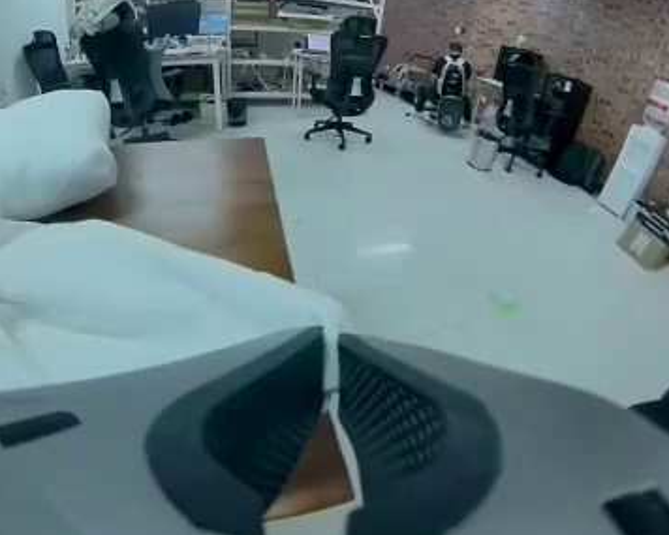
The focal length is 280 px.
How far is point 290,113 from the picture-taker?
116.00 inches

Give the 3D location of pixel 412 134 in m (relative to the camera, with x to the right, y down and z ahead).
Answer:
(0.903, -1.480, 2.850)

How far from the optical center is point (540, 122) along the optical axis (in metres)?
2.206

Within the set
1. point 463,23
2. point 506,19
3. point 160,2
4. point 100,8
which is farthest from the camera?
point 463,23

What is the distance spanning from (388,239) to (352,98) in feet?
4.364

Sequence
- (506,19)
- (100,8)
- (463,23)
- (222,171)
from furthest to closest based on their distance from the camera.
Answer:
1. (463,23)
2. (506,19)
3. (100,8)
4. (222,171)

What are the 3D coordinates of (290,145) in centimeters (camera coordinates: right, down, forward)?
(-39.6, -106.6, 228.2)

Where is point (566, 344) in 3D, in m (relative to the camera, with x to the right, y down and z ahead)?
(1.047, 0.407, 1.099)

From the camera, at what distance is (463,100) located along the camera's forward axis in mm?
2743

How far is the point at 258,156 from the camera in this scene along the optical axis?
48.7 cm

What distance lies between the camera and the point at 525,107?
77.53 inches

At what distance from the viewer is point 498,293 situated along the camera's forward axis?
4.275 feet

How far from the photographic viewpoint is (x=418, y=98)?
336.7cm

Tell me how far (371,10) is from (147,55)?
3.204 meters

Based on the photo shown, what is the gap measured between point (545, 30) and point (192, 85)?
445.9cm

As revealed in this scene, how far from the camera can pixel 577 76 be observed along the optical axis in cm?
198.7

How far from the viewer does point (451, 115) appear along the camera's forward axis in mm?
2806

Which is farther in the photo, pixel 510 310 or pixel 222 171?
pixel 510 310

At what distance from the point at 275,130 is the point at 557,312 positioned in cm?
267.4

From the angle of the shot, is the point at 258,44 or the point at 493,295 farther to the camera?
the point at 258,44

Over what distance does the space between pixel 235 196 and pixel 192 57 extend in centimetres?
250.7

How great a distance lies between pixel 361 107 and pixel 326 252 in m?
1.487

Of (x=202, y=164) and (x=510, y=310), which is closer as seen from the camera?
(x=202, y=164)
